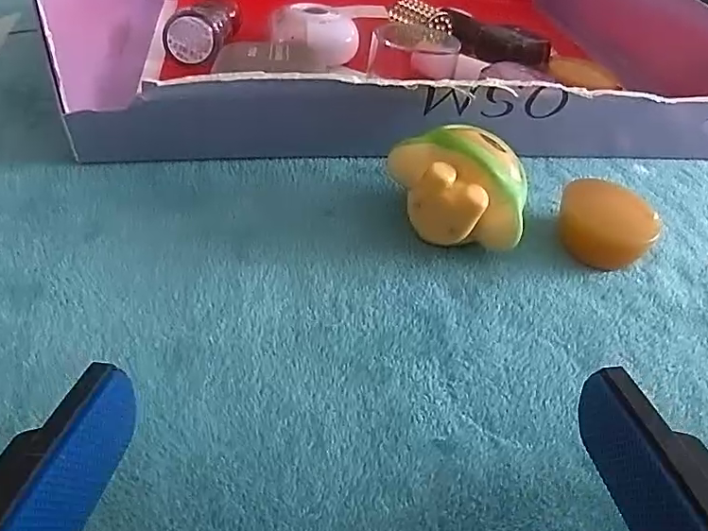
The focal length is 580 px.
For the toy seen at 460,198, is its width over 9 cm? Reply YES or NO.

NO

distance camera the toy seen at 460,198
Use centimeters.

It's about 16.0 cm away.

